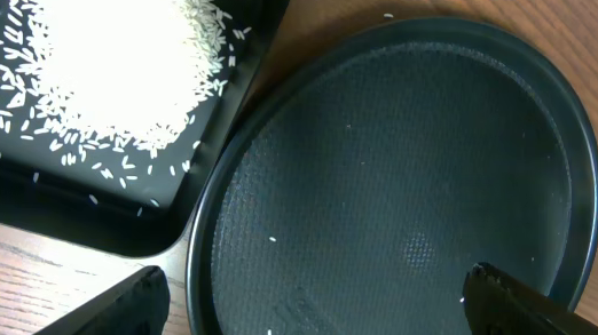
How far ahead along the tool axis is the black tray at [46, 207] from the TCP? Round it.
Estimated 10 centimetres.
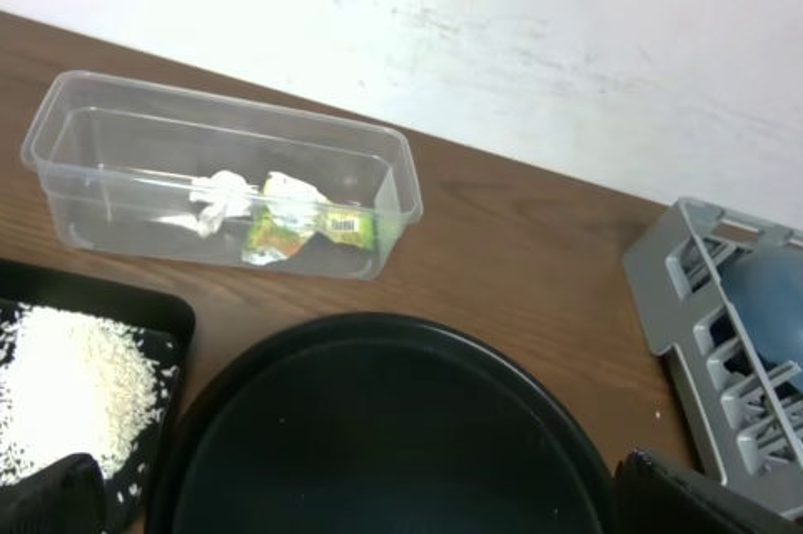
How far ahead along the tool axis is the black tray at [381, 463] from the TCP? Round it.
Estimated 25 centimetres.
